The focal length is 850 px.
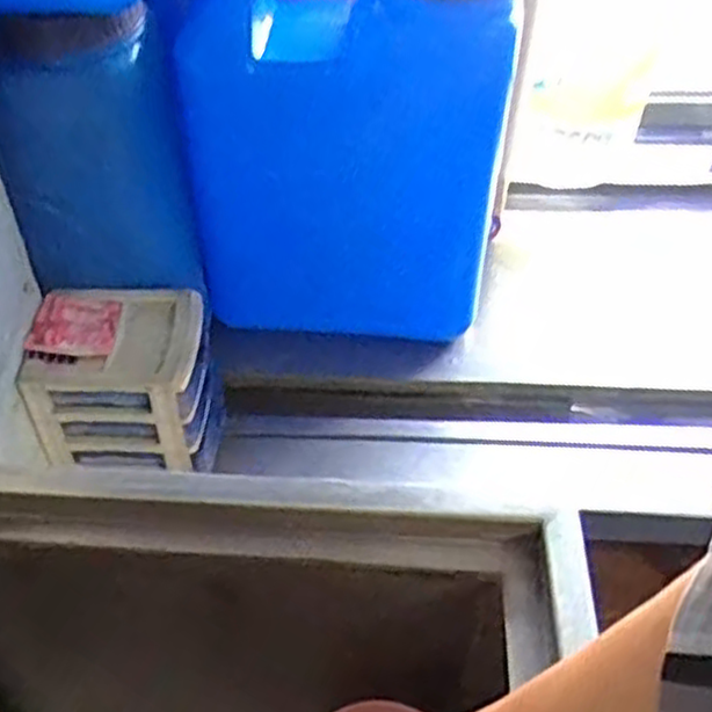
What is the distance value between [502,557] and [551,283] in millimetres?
862

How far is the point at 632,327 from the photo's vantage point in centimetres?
147.8

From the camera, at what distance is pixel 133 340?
2.759 feet

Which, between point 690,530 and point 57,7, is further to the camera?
point 690,530

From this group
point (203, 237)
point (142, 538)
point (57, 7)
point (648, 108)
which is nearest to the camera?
point (142, 538)

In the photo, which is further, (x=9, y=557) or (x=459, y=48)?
(x=459, y=48)

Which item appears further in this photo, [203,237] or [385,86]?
[203,237]

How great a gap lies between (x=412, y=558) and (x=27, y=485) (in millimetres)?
283

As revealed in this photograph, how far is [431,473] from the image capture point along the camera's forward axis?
97.1 centimetres

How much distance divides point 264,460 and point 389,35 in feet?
1.554

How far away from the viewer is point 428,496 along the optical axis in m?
0.606

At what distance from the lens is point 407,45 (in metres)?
0.862

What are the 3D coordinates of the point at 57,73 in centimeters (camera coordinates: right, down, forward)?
(-27.7, -26.2, 77.5)

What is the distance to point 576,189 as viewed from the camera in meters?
1.465

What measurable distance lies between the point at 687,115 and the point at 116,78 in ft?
3.729

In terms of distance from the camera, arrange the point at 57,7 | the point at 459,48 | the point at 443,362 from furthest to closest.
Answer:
the point at 443,362
the point at 459,48
the point at 57,7

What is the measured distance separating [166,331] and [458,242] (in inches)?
14.98

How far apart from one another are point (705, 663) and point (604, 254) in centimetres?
116.2

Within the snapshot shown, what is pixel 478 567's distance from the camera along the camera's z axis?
59.9cm

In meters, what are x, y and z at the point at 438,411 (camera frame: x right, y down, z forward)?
(0.107, 0.072, 1.130)

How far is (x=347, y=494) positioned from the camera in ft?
1.967

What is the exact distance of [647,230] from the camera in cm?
128.1

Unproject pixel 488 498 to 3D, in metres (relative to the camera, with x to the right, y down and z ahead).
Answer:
(0.147, 0.159, 0.967)
